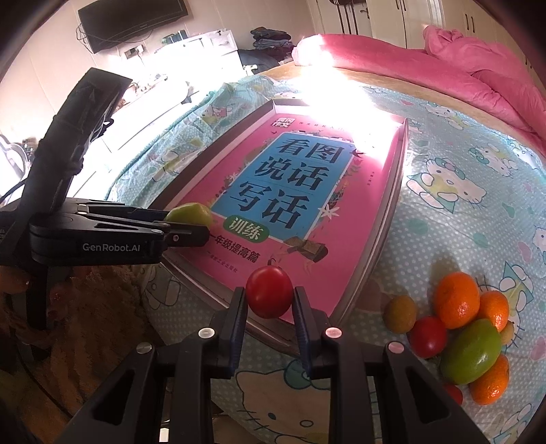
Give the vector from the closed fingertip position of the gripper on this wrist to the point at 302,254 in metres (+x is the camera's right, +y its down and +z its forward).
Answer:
(0.024, -0.025, 0.035)

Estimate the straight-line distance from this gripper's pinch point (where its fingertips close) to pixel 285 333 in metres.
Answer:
0.029

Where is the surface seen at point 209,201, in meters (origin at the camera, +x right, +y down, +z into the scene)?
(-0.069, -0.042, 0.227)

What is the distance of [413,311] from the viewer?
0.367 ft

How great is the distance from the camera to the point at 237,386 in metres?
0.130

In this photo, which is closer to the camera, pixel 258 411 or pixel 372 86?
pixel 258 411

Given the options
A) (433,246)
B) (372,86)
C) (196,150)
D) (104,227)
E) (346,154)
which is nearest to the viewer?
(104,227)

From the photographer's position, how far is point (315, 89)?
1.246ft

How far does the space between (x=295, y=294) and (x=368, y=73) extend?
0.697 metres

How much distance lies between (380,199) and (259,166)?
0.142m

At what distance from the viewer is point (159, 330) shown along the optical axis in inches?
6.97

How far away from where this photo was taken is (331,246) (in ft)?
0.532

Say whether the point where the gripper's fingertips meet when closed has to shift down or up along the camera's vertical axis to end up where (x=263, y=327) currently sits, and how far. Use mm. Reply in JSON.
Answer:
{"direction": "down", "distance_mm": 22}

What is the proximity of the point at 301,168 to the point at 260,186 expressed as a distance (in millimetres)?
49

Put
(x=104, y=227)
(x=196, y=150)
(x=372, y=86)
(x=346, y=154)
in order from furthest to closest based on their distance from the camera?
1. (x=372, y=86)
2. (x=196, y=150)
3. (x=346, y=154)
4. (x=104, y=227)

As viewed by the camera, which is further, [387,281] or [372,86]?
[372,86]

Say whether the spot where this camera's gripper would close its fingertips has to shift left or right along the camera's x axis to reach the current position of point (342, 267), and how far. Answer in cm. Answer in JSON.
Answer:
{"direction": "right", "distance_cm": 5.2}

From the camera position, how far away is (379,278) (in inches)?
5.74

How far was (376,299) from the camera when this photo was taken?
0.454 feet

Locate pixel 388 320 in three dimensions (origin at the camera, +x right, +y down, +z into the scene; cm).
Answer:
(8.0, 5.5, 11.8)

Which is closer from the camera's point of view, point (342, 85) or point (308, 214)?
point (308, 214)

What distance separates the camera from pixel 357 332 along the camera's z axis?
0.426 ft

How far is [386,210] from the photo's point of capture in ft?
0.508

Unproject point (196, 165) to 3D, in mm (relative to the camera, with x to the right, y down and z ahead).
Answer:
(-94, -92, 241)

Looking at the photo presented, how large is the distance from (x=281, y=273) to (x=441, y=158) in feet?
0.893

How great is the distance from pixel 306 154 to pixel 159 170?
227 millimetres

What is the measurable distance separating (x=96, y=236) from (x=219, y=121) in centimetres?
36.3
